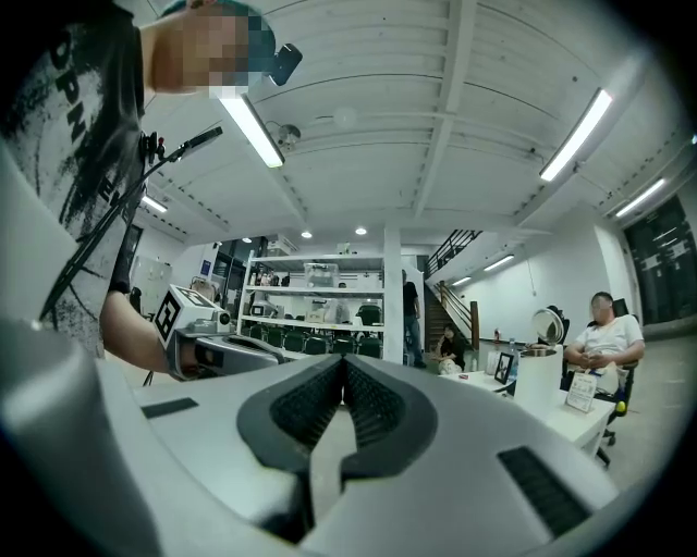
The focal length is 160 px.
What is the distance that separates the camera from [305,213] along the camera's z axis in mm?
2777

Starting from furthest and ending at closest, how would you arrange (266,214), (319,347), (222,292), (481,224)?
1. (222,292)
2. (266,214)
3. (481,224)
4. (319,347)

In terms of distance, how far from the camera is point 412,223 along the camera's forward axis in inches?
100.17

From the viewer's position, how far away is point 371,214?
2.695 m

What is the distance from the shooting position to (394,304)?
2.243 m

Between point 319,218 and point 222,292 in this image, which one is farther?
point 222,292

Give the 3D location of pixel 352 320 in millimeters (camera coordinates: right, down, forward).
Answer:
(51, 562, 2034)

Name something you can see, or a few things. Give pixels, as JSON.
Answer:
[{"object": "kettle", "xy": [536, 372]}]

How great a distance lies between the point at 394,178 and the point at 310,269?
1642mm

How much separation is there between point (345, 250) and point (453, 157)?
69.87 inches

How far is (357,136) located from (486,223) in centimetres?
255.6

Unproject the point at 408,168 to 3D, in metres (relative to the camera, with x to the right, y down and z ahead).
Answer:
(0.763, -1.362, 1.784)

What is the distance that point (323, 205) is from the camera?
2600mm

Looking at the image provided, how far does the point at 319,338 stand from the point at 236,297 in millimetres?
5722

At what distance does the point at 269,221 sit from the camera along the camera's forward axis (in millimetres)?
2988

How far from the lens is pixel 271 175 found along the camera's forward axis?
67.99 inches

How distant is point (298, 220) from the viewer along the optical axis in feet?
9.057

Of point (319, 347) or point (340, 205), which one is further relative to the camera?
point (340, 205)
